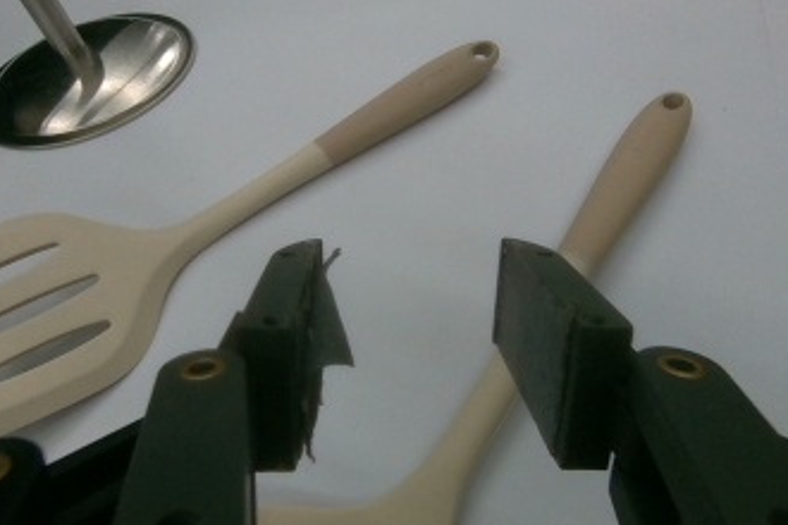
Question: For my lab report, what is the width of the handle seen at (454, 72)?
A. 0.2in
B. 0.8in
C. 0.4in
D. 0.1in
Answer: B

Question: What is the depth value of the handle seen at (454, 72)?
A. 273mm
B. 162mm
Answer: A

